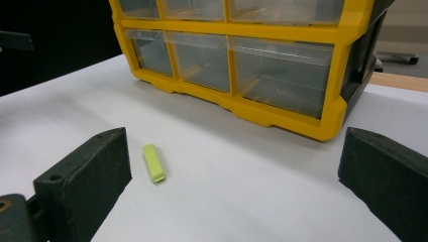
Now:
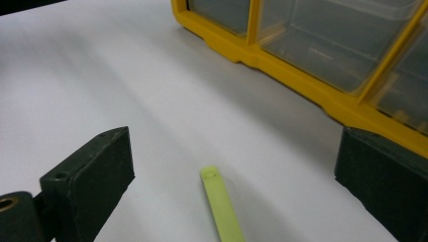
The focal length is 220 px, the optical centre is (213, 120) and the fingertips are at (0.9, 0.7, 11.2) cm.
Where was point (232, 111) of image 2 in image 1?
[167, 118]
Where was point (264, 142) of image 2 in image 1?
[185, 129]
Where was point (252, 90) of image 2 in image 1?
[181, 105]
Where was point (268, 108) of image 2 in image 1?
[189, 112]
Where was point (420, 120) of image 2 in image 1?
[266, 98]
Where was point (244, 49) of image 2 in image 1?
[174, 83]
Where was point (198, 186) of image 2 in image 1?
[141, 156]
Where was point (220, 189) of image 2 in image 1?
[152, 153]
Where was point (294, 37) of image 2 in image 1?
[207, 72]
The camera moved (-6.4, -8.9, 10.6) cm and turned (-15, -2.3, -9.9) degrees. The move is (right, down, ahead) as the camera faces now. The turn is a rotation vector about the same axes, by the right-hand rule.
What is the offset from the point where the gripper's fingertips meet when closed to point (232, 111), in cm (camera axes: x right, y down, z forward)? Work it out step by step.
In image 1: (167, 118)
Lens distortion: small
Without the rotation = (167, 118) rotated by (15, 2.3, 9.9) degrees = (181, 52)
Parallax in y = 52 - 111 = -59 px
Pixels from centre = 52 - 120 = -68 px
Depth = (focal length * move down - pixels from centre * move ahead) / parallax = (220 * (-8.9) - (-68) * 10.6) / (-59) = (-1958 - (-720.8)) / (-59) = -1237.2 / (-59) = 21.0 cm
Right of the camera = (x - centre x) * depth / focal length = (232 - 213) * 21.0 / 220 = 1.8 cm
Down from the camera = (y - centre y) * depth / focal length = (111 - 120) * 21.0 / 220 = -0.9 cm
From the fingertips = (right, down, depth) - fingertips = (1.8, -0.9, 21.0) - (0.9, 0.7, 11.2) = (0.9, -1.6, 9.8) cm
Between the fingers? no
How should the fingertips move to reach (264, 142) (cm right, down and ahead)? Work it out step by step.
In image 1: (185, 129)
Lens distortion: small
Without the rotation = (185, 129) rotated by (15, 2.3, 9.9) degrees = (197, 67)
Parallax in y = 67 - 142 = -75 px
Pixels from centre = 67 - 120 = -53 px
Depth = (focal length * move down - pixels from centre * move ahead) / parallax = (220 * (-8.9) - (-53) * 10.6) / (-75) = (-1958 - (-561.8)) / (-75) = -1396.2 / (-75) = 18.6 cm
Right of the camera = (x - centre x) * depth / focal length = (264 - 213) * 18.6 / 220 = 4.3 cm
Down from the camera = (y - centre y) * depth / focal length = (142 - 120) * 18.6 / 220 = 1.9 cm
From the fingertips = (right, down, depth) - fingertips = (4.3, 1.9, 18.6) - (0.9, 0.7, 11.2) = (3.4, 1.2, 7.4) cm
Between the fingers? no
